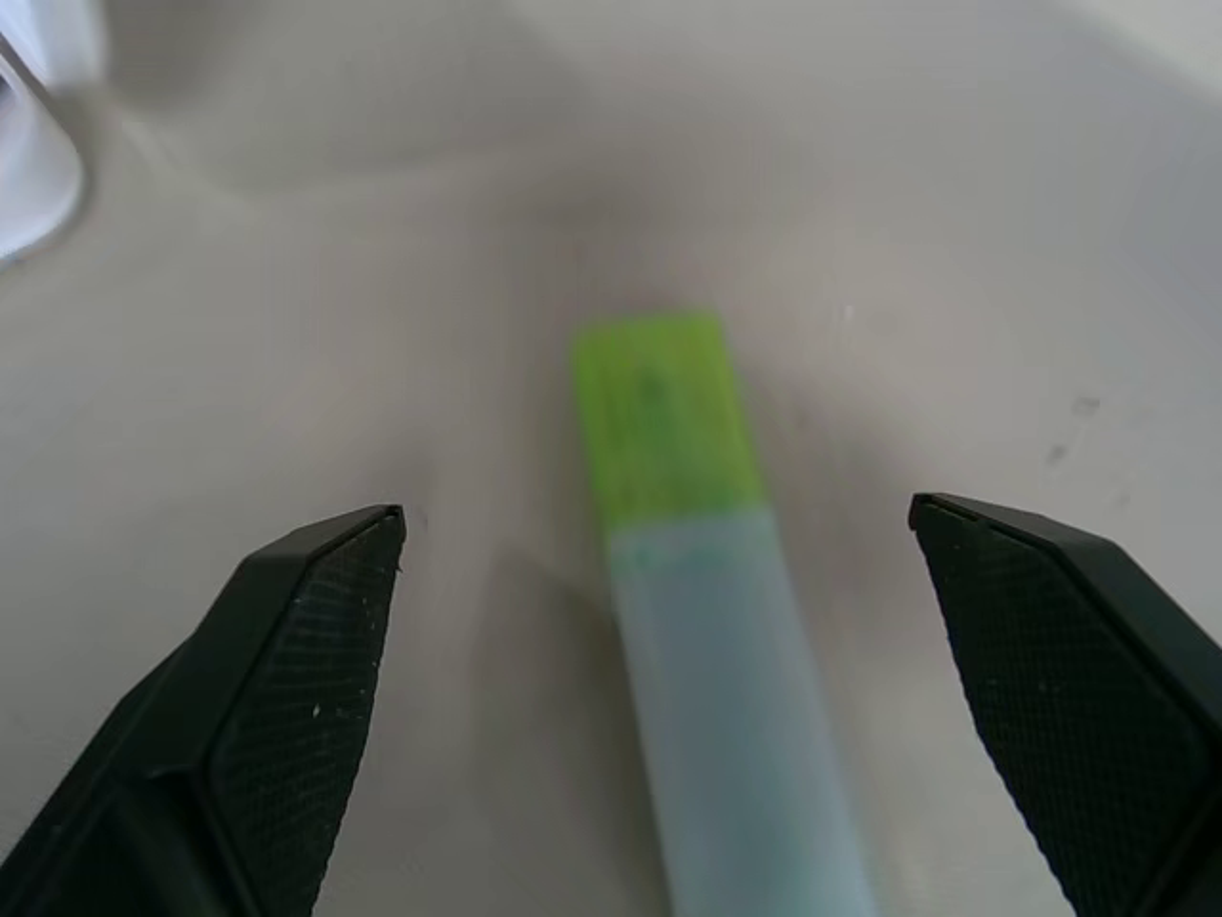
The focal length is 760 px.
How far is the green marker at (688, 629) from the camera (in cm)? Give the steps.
True size ≈ 2.7 cm
Endpoints: (623, 644), (795, 607)
Size in pixels = √((795 − 623)² + (644 − 607)²) = 176 px
Distance from the camera = focal length × true size ÷ size in pixels = 760 × 2.7 ÷ 176 = 11.7 cm
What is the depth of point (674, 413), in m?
0.122
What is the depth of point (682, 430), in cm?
12.1
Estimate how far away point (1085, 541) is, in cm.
7.5
